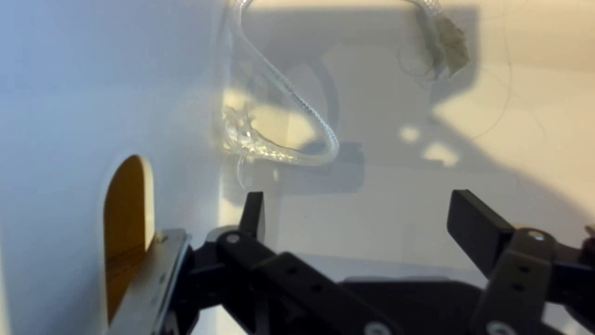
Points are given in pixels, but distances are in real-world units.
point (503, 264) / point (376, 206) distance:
0.13 metres
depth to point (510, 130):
0.21 metres
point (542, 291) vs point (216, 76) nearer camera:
point (542, 291)
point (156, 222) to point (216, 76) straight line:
0.09 metres
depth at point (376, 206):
0.23 metres
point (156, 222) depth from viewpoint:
0.13 metres
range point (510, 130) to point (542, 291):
0.15 metres
